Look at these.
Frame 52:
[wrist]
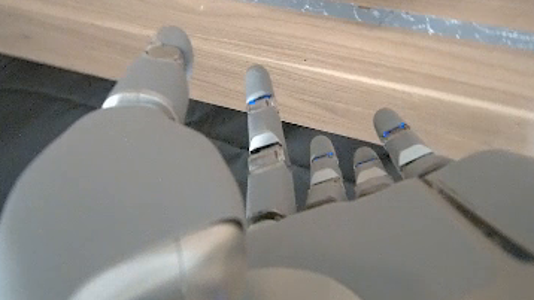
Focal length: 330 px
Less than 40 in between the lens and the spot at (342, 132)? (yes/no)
Yes
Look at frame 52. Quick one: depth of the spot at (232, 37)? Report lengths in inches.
13.9
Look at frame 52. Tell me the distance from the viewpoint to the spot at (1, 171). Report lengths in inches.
21.2
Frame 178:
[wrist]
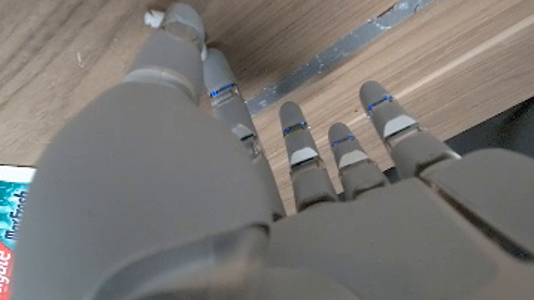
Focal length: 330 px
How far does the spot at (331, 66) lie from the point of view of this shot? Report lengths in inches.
8.7
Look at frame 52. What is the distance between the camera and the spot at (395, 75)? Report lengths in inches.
13.4
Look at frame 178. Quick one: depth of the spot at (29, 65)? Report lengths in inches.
5.7
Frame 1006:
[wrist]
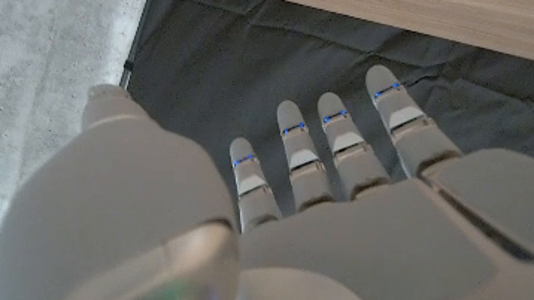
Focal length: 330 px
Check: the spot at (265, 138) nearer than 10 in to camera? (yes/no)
No
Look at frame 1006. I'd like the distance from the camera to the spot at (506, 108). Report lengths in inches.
20.2
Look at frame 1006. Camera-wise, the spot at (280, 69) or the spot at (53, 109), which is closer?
spot at (280, 69)
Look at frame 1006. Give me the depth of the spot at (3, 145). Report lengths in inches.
32.1
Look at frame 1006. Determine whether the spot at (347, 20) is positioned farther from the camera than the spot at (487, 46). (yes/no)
Yes
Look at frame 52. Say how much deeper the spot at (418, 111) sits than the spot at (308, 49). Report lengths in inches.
2.3
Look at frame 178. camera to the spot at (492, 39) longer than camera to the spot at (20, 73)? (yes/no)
Yes
